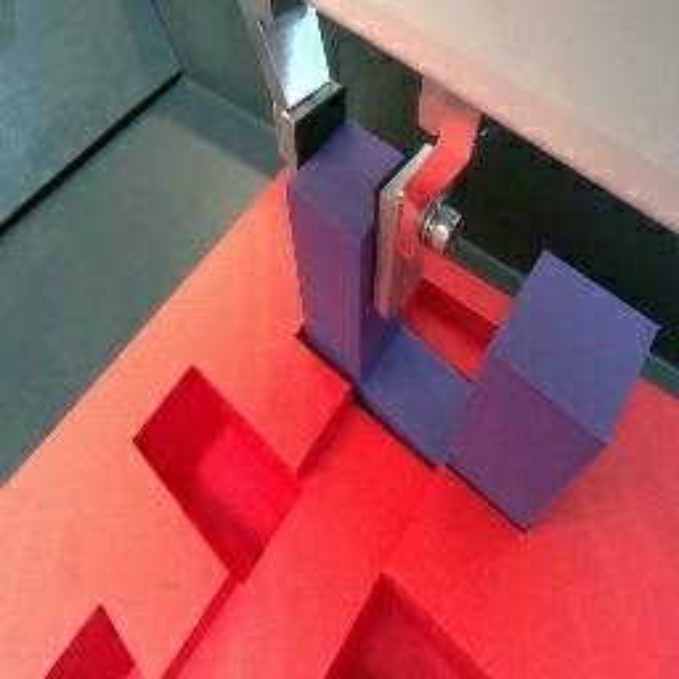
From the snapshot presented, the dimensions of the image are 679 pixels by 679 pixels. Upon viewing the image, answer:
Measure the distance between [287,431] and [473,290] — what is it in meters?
0.090

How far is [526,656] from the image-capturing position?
12.0cm

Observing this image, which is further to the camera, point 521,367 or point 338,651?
point 338,651

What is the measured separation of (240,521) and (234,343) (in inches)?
2.52

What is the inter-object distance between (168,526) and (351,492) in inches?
2.68

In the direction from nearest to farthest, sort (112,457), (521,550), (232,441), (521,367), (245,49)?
(521,367) < (521,550) < (112,457) < (232,441) < (245,49)

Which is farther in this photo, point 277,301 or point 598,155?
point 277,301

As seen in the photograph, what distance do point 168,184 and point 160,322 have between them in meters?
0.164

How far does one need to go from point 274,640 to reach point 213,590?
0.95 inches

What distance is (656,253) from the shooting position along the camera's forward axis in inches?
7.61

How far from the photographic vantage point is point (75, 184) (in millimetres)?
342

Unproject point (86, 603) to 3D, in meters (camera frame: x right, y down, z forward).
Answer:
(-0.086, 0.069, 0.143)

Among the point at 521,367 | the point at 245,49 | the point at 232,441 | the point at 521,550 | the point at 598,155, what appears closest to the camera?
the point at 598,155

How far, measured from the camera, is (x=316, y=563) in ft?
0.482

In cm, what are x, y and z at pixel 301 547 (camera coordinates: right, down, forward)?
(-1.1, 5.7, 15.0)

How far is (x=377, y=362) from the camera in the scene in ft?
0.599

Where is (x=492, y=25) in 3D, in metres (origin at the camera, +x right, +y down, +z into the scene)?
(0.025, -0.037, 0.064)

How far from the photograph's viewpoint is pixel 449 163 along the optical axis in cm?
10.8

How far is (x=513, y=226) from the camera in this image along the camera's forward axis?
0.769ft

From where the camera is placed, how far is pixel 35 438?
23.9cm

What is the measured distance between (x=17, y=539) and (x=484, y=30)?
0.639 feet

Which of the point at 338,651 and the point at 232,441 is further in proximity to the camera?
the point at 232,441

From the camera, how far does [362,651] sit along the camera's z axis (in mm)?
162
